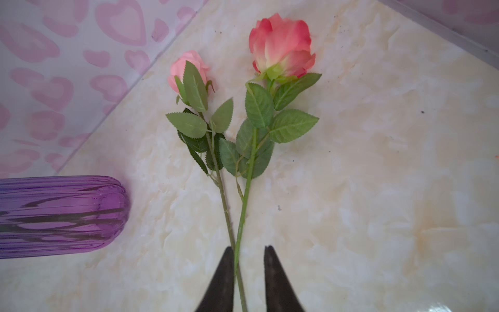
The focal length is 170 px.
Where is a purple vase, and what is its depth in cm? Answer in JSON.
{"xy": [63, 215], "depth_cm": 20.9}
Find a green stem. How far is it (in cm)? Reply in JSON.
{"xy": [253, 143], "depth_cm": 18.5}
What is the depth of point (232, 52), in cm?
26.3
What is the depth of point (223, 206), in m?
0.22
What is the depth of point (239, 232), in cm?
20.2
